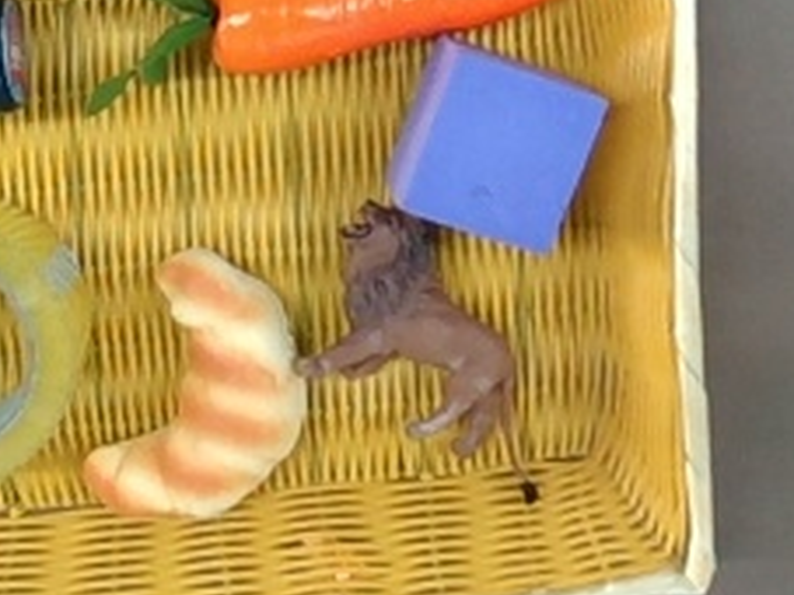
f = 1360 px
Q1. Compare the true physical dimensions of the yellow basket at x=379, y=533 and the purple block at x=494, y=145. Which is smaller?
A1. The purple block

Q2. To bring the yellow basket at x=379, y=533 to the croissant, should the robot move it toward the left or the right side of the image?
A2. Left

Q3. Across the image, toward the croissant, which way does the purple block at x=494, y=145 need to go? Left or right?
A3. Left

